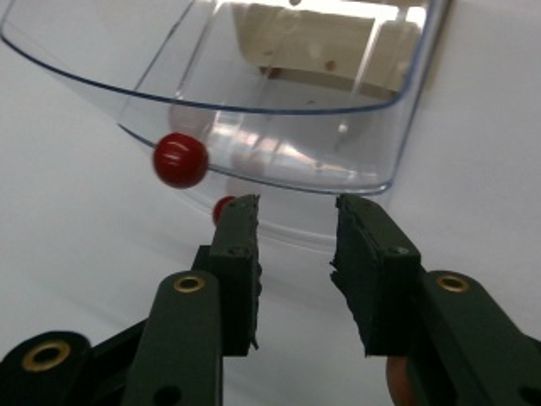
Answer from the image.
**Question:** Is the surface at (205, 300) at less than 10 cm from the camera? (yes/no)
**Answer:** yes

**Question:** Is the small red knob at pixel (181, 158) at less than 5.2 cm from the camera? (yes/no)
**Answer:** no

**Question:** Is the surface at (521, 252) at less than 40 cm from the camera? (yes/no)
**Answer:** yes

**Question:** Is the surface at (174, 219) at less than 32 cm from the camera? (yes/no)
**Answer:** yes

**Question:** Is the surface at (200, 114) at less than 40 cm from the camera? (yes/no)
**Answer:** yes

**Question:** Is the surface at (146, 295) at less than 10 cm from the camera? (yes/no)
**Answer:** no

